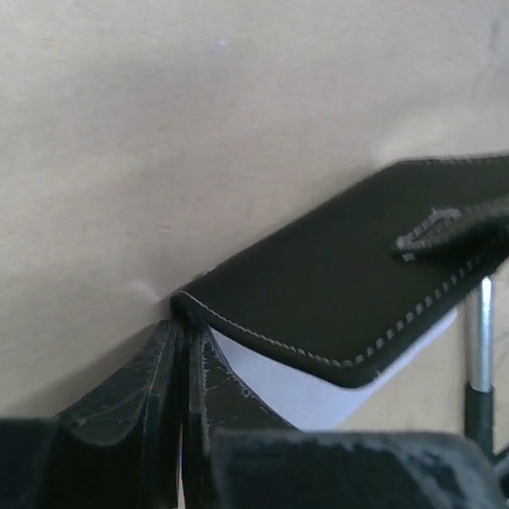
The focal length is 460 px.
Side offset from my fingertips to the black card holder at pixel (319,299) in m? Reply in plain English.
Best guess: 0.04 m to the right.
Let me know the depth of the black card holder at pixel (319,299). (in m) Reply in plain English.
Roughly 0.12 m from the viewpoint.
